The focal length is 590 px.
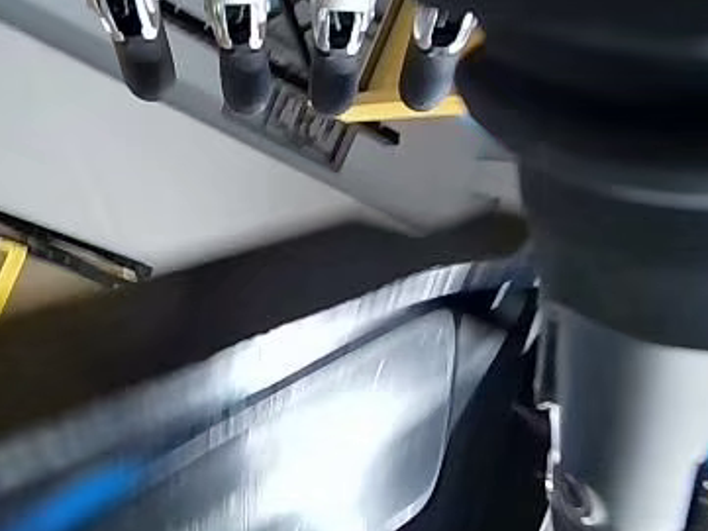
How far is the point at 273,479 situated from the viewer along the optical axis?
0.191 metres

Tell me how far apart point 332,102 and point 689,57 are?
14.8 centimetres

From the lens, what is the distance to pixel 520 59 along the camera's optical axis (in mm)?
64

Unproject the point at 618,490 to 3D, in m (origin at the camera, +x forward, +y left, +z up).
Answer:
(0.096, -0.041, -0.035)

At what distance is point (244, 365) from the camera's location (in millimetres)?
118

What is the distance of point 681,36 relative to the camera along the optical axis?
0.049 m

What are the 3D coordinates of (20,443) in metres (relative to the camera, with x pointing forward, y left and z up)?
(0.096, 0.055, -0.030)

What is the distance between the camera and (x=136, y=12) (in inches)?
5.30

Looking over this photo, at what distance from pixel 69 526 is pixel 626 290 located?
0.447ft

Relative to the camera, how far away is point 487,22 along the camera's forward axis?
2.52 inches

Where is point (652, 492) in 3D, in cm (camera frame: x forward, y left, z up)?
(9.3, -4.5, -3.4)

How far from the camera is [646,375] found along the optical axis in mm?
74

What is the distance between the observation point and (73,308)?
0.111 m

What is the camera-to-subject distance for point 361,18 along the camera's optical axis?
16.5 centimetres
